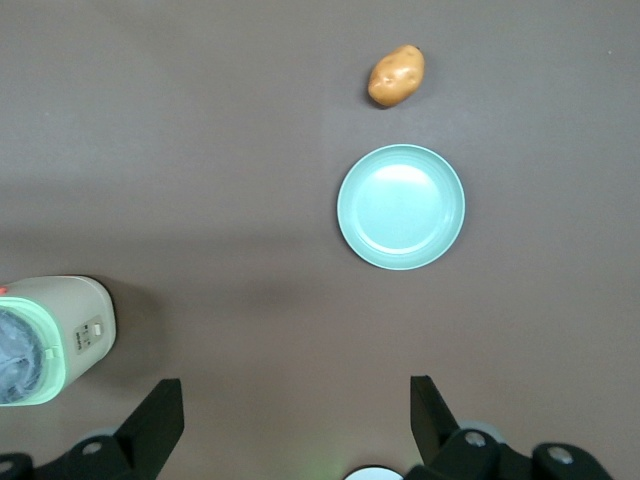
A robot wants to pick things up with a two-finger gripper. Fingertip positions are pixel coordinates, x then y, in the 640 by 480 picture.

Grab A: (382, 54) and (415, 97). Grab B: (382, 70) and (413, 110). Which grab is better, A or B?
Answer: A

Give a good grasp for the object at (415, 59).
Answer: [[380, 53], [410, 103]]

